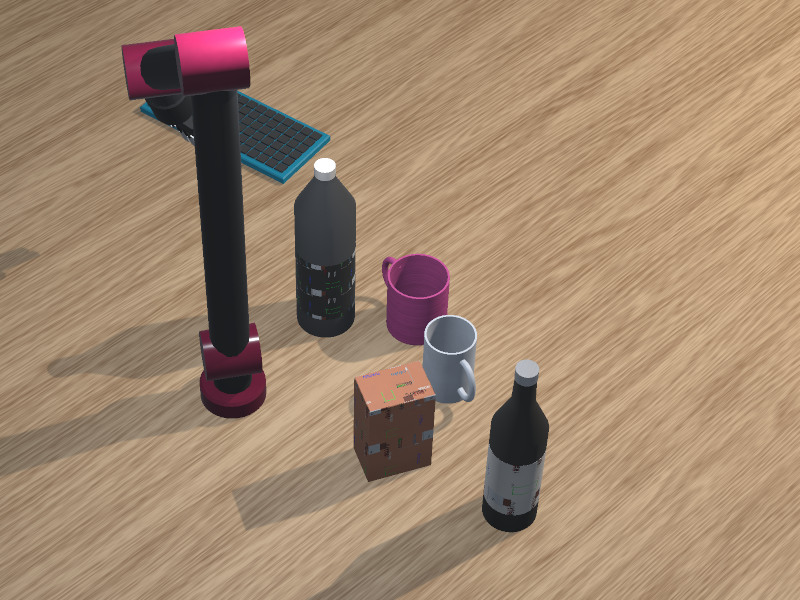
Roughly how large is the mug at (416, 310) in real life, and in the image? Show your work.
Physical size ≈ 13.5 cm
Endpoints: (416, 254), (416, 345)
Apparent size = 345 - 254 = 91 px
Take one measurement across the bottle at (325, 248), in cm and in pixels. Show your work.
Physical size ≈ 8.6 cm
Endpoints: (295, 248), (355, 248)
Apparent size = 355 - 295 = 60 px
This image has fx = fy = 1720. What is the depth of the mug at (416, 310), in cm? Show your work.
Distance from the camera = focal length * physical size / apparent size = 1720 * 13.5 / 91 = 255.2 cm
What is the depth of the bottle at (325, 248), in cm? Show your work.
Distance from the camera = focal length * physical size / apparent size = 1720 * 8.6 / 60 = 246.5 cm
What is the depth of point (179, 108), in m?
2.35
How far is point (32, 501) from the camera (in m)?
2.36
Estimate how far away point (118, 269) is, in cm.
266.0
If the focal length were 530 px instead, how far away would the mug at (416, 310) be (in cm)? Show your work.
Distance from the camera = focal length * physical size / apparent size = 530 * 13.5 / 91 = 78.6 cm
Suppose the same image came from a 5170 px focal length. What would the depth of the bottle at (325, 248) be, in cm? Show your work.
Distance from the camera = focal length * physical size / apparent size = 5170 * 8.6 / 60 = 741.0 cm
